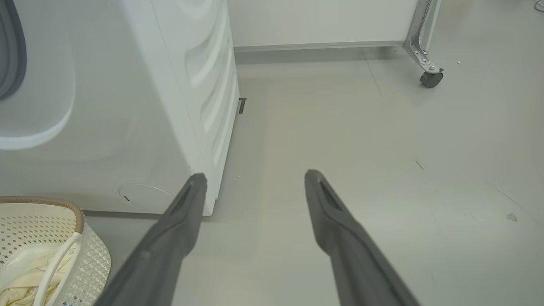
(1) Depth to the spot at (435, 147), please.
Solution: about 604 millimetres
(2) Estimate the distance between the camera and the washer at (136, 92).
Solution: about 264 millimetres
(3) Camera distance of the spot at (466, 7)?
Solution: about 1184 millimetres
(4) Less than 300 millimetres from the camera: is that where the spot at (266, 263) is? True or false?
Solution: false
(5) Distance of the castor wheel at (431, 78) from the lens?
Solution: about 745 millimetres
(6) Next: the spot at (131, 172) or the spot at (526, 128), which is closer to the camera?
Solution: the spot at (131, 172)
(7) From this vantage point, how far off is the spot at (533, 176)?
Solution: about 538 millimetres
